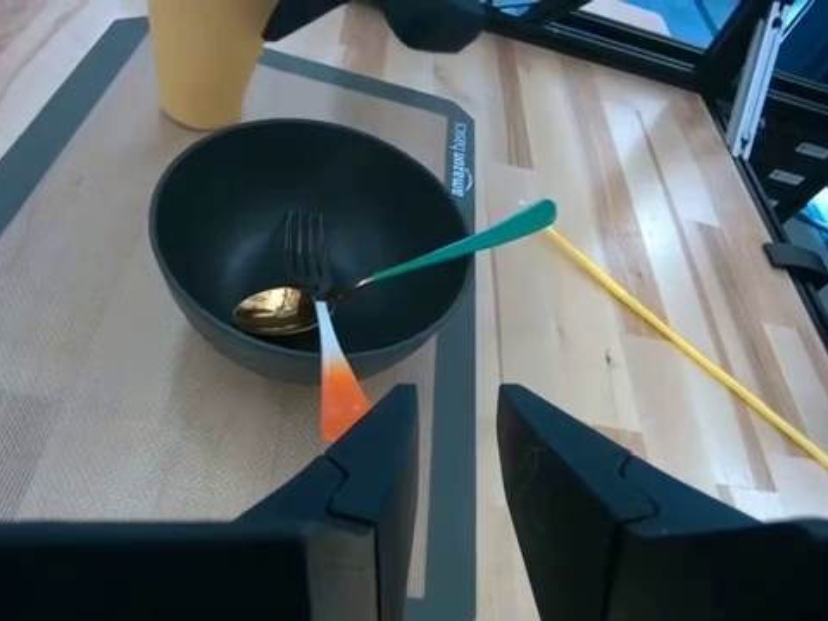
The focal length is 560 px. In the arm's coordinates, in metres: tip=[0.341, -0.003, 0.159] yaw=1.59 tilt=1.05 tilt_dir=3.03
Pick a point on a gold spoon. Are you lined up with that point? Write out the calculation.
Gold spoon: at (275, 311)
Going straight down, the gripper lands at: (352, 610)
Error right in the picture ~ -0.053 m
Error up in the picture ~ 0.134 m
Picture right, in the arm's axes = (cos(yaw), sin(yaw)) = (cos(1.59), sin(1.59)) = (-0.019, 1.000)
Picture up, in the arm's axes = (-sin(yaw), cos(yaw)) = (-1.000, -0.019)
Move = error right * picture right + error up * picture up = -0.053 * (-0.019, 1.000) + 0.134 * (-1.000, -0.019) = (-0.133, -0.056) m
Target = tip + move = (0.341, -0.003) + (-0.133, -0.056) = (0.208, -0.059) m
Distance to move = sqrt((-0.133)**2 + (-0.056)**2) = 0.144 m
Lined up (within 0.02 m)? 0.144 >= 0.02, so no
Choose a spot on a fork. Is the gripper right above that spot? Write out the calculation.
Fork: at (307, 259)
Going straight down, the gripper lands at: (352, 610)
Error right in the picture ~ -0.041 m
Error up in the picture ~ 0.171 m
Picture right, in the arm's axes = (cos(yaw), sin(yaw)) = (cos(1.59), sin(1.59)) = (-0.019, 1.000)
Picture up, in the arm's axes = (-sin(yaw), cos(yaw)) = (-1.000, -0.019)
Move = error right * picture right + error up * picture up = -0.041 * (-0.019, 1.000) + 0.171 * (-1.000, -0.019) = (-0.170, -0.044) m
Target = tip + move = (0.341, -0.003) + (-0.170, -0.044) = (0.171, -0.047) m
Distance to move = sqrt((-0.170)**2 + (-0.044)**2) = 0.176 m
Lined up (within 0.02 m)? 0.176 >= 0.02, so no
